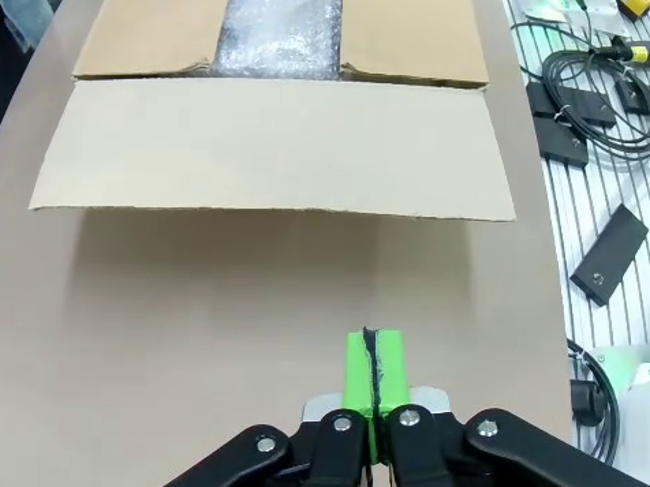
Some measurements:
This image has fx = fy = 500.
For the spot at (622, 83) versus the spot at (616, 385), the deeper object is the spot at (622, 83).
From the lens, the spot at (549, 253) is about 434 millimetres away.
Looking through the camera, the spot at (542, 291) is about 419 millimetres away.
The camera is separated from the spot at (518, 261) by 430 millimetres.
Looking at the spot at (314, 183) and the spot at (471, 449), the one further back is the spot at (314, 183).
The distance separating the spot at (471, 449) and the spot at (549, 253) is roughly 386 millimetres.
The Euclidean distance from the spot at (518, 261) to the spot at (542, 291) measures 36 millimetres.
